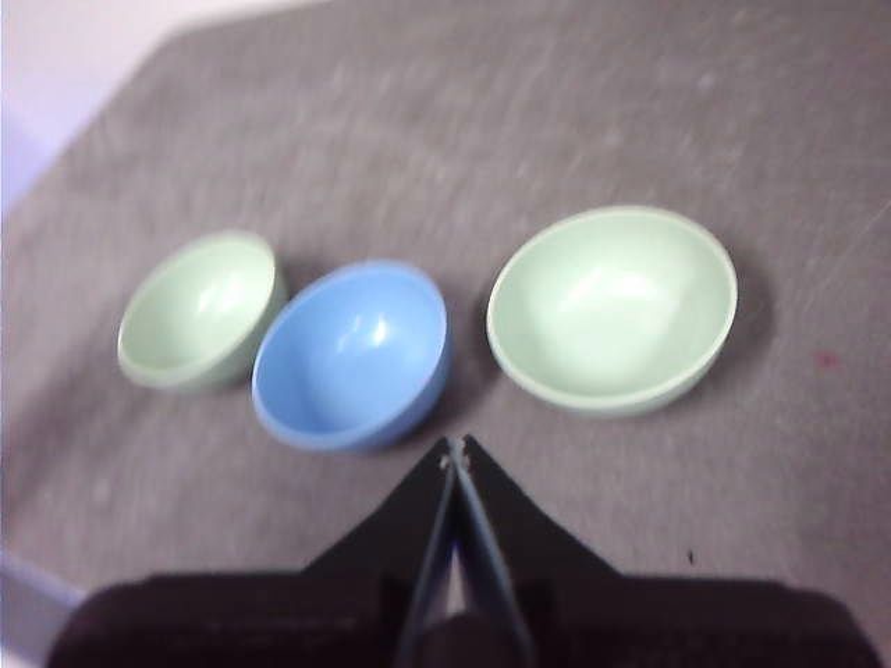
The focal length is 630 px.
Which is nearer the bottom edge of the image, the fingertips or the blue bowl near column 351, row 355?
the fingertips
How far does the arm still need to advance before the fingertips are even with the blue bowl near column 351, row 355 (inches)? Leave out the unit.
12.1
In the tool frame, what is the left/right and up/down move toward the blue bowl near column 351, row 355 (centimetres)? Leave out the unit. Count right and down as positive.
-7.6, 11.1
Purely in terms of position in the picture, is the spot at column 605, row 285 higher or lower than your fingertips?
higher
